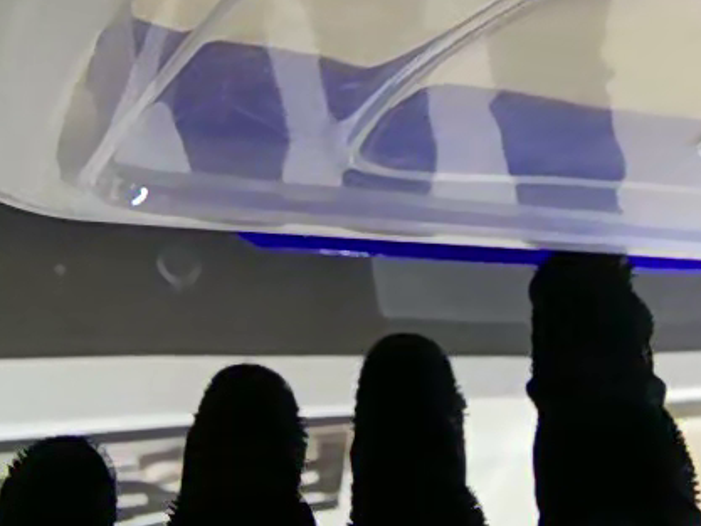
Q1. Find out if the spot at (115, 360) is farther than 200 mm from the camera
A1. Yes.

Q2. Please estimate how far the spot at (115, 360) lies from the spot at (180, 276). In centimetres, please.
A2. Roughly 5.0 cm.

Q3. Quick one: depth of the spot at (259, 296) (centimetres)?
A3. Roughly 47.2 cm.

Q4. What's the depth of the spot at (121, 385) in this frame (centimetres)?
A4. Roughly 42.4 cm.

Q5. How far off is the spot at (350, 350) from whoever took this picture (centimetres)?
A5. Roughly 49.6 cm.

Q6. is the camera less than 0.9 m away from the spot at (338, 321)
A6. Yes.

